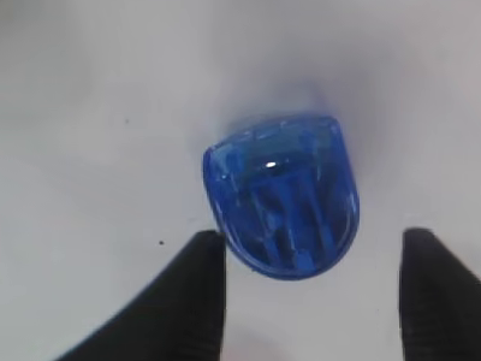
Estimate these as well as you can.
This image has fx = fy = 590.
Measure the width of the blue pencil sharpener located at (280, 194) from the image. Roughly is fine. Side to side, the width of the blue pencil sharpener located at (280, 194) is about 36 mm.
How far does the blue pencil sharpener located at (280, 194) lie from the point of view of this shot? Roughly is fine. The blue pencil sharpener located at (280, 194) lies at roughly 146 mm from the camera.
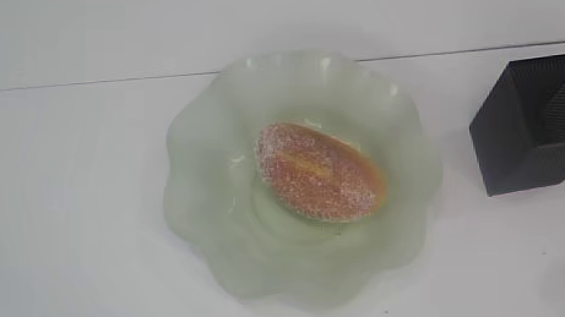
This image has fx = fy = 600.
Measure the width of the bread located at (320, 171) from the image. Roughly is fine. Side to side, the width of the bread located at (320, 171) is about 66 mm.
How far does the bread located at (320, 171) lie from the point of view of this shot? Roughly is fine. The bread located at (320, 171) lies at roughly 465 mm from the camera.
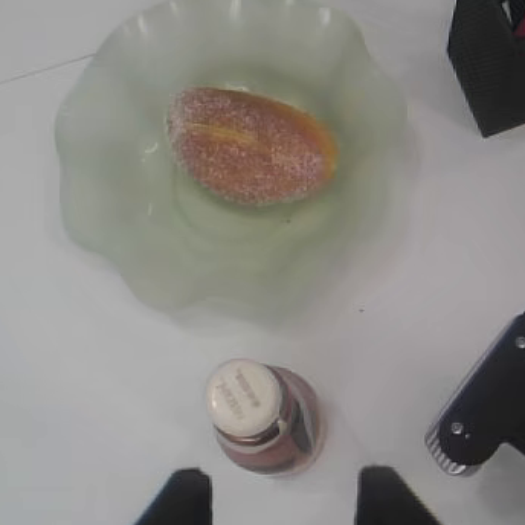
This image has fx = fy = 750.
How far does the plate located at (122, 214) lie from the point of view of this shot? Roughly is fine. The plate located at (122, 214) lies at roughly 485 mm from the camera.
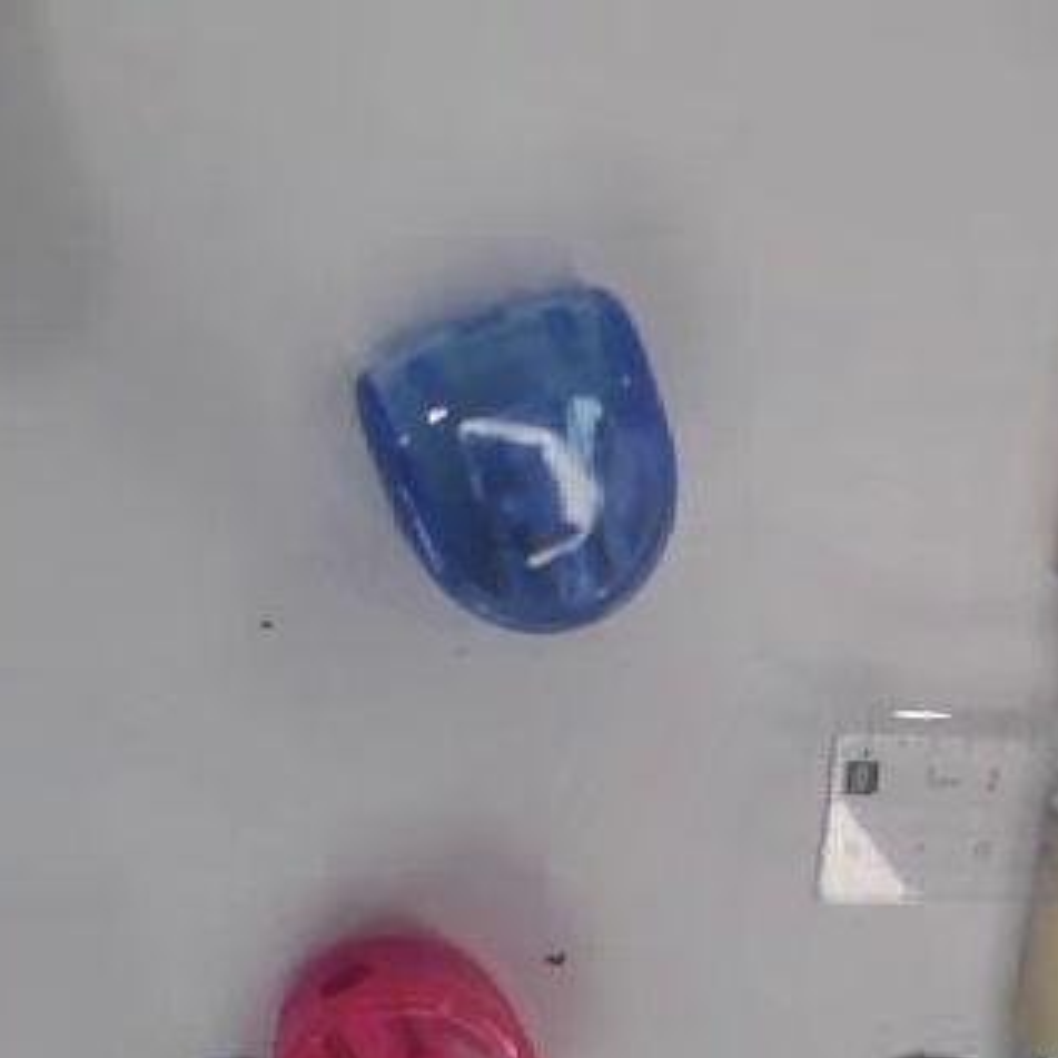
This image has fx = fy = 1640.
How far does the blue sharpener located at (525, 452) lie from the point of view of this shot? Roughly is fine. The blue sharpener located at (525, 452) lies at roughly 202 mm from the camera.
